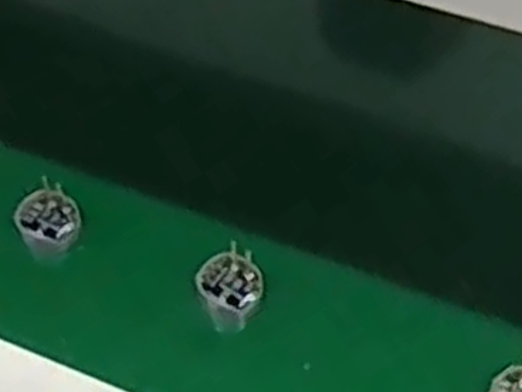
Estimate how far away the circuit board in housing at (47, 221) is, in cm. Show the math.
Edges: (21, 198), (72, 244)
True span ≈ 3.2 cm
Span in pixels = √((72 − 21)² + (244 − 198)²) = 69 px
Focal length ≈ 970 px
Distance = focal length × true span / span in pixels = 970 × 3.2 / 69 = 45.0 cm
